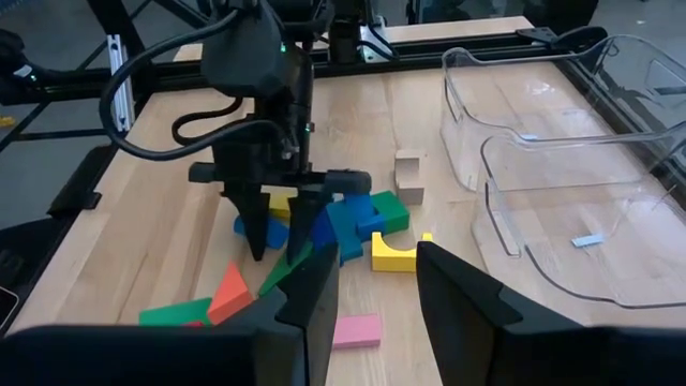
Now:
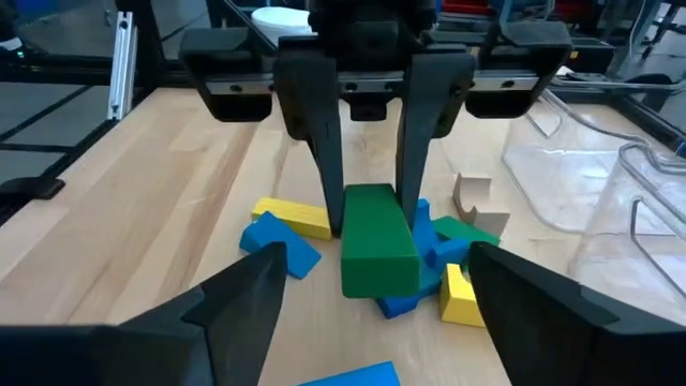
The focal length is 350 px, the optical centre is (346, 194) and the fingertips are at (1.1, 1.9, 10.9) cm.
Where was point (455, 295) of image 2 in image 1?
[375, 254]
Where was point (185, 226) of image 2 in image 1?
[195, 218]
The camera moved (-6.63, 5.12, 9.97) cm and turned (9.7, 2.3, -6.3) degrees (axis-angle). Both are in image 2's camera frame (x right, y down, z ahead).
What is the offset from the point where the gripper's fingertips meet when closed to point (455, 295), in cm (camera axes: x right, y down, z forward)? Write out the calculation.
In image 1: (375, 254)
Lens distortion: small
With the camera's turn undone = (375, 254) rotated by (-9.7, -2.3, 6.3) degrees = (351, 319)
Disparity in x = 351 - 455 = -104 px
Pixels from centre = 351 - 346 = 5 px
Depth = (focal length * move right - pixels from centre * move ahead) / disparity = (350 * (-6.63) - 5 * 9.97) / (-104) = (-2320.5 - 49.85) / (-104) = -2370.35 / (-104) = 22.8 cm
Right of the camera = (x - centre x) * depth / focal length = (455 - 346) * 22.8 / 350 = 7.1 cm
Down from the camera = (y - centre y) * depth / focal length = (295 - 194) * 22.8 / 350 = 6.6 cm
From the fingertips = (right, down, depth) - fingertips = (7.1, 6.6, 22.8) - (1.1, 1.9, 10.9) = (6.0, 4.7, 11.9) cm
Is that point where the fingertips would close? no
